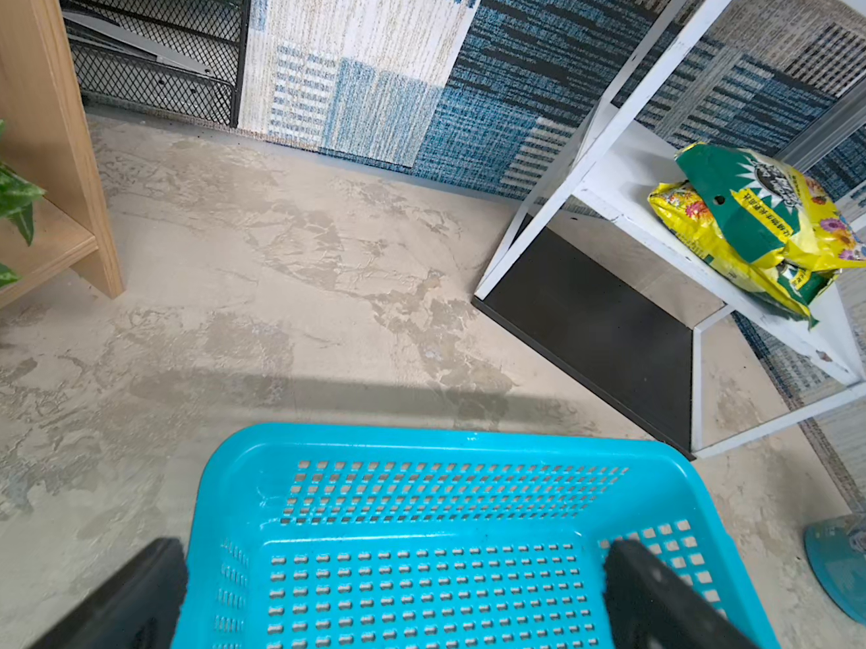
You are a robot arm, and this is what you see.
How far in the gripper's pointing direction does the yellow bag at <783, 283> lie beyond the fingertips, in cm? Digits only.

24.9

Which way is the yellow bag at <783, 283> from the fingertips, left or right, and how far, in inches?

right 11.6

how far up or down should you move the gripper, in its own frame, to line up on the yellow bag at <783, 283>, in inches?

down 1.9

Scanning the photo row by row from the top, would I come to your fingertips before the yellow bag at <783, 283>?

no

